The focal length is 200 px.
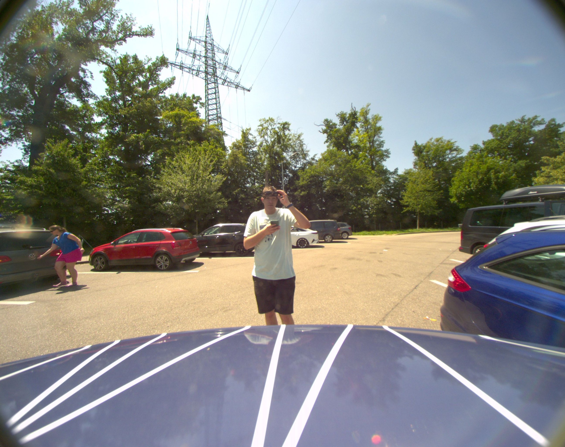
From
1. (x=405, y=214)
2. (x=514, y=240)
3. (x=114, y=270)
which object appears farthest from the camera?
(x=405, y=214)

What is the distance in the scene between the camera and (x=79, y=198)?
39.7 ft

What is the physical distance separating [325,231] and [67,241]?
1282 centimetres

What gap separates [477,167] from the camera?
79.7ft

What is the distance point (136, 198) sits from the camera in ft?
71.7

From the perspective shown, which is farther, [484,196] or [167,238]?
[484,196]

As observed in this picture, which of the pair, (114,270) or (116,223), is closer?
(114,270)

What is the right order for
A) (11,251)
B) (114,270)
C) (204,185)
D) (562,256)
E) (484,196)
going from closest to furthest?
(562,256) → (11,251) → (114,270) → (204,185) → (484,196)

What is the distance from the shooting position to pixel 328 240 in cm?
1459

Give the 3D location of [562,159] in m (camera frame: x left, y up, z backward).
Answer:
(-19.16, 4.51, -13.61)

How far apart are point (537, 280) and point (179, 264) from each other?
779 centimetres

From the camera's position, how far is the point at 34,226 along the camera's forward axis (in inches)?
616

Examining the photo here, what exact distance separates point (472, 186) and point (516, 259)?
3187 cm

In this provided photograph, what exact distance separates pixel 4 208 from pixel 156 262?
1936 cm

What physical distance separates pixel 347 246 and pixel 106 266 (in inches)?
485

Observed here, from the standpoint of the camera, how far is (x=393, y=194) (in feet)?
110

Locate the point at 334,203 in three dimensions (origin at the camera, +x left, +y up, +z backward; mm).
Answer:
(-7065, 3092, -27734)

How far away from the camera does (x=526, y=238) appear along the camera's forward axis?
3345 mm

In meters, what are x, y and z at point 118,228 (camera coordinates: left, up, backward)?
(15.76, -0.27, -18.99)

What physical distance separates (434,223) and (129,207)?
4643 centimetres

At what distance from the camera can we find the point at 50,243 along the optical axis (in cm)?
519

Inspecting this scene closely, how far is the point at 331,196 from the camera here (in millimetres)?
27466

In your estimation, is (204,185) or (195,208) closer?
(195,208)
